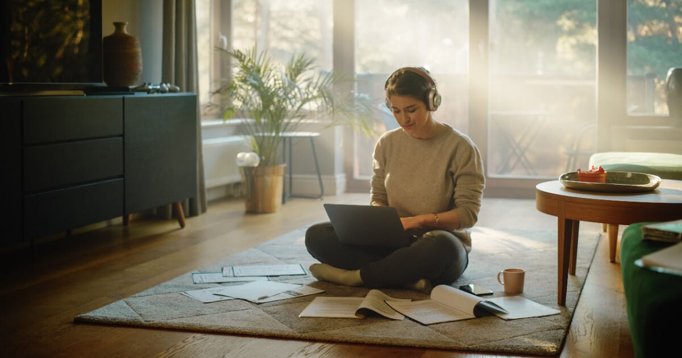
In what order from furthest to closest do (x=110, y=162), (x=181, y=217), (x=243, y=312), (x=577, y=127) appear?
(x=577, y=127)
(x=181, y=217)
(x=110, y=162)
(x=243, y=312)

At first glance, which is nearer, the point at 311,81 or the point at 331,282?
the point at 331,282

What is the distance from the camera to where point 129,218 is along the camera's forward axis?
4543mm

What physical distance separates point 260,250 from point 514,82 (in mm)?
2796

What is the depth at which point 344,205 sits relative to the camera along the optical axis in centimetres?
265

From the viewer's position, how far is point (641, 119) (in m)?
5.07

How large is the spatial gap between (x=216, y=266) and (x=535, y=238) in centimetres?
170

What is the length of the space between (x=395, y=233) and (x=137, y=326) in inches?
36.7

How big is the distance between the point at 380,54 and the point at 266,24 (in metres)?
0.96

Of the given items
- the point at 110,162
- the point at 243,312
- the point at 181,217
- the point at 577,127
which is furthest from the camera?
the point at 577,127

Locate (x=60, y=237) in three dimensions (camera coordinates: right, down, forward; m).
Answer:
(-1.49, 0.31, 3.92)

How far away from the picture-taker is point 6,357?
210 cm

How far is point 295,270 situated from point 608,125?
2956mm

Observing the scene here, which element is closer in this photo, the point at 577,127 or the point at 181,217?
the point at 181,217

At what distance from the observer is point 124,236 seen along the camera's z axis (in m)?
4.04

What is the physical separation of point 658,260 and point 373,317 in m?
1.13

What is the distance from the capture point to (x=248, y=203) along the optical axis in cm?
490

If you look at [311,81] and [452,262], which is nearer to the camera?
[452,262]

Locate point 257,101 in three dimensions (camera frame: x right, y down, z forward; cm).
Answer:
(-57, -53, 505)

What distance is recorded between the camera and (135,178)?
3.77 metres

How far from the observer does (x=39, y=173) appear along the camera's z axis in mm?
3117

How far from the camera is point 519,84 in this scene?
5.56m

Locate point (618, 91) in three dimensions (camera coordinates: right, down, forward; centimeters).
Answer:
(193, -61, 513)
